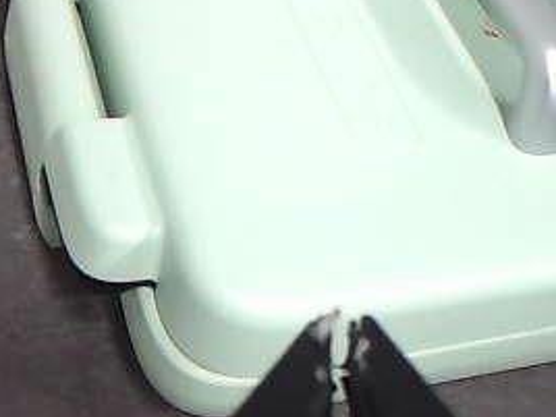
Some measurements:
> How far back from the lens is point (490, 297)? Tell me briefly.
The depth is 11.9 inches.
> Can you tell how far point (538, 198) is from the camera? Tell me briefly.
About 12.9 inches.
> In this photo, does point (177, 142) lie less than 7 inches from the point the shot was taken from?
nope
